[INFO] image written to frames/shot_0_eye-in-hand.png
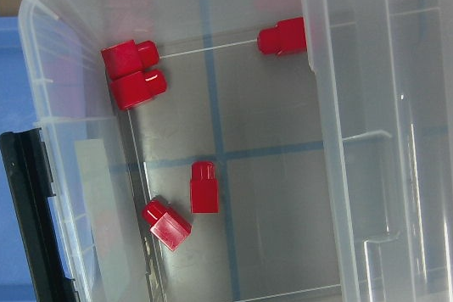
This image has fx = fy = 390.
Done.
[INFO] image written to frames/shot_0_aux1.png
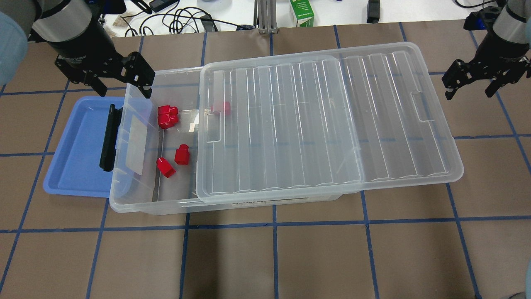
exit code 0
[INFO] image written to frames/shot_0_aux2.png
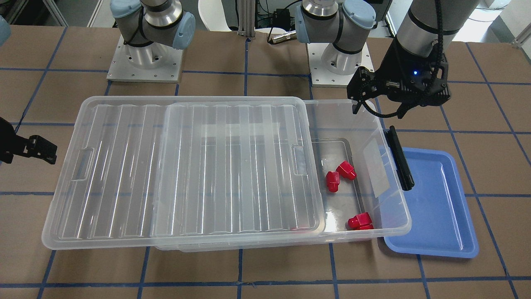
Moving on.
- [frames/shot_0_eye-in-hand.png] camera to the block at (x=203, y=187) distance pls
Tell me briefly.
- About 17.1 inches from the camera.
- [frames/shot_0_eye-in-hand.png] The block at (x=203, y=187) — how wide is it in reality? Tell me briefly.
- Roughly 1.2 inches.
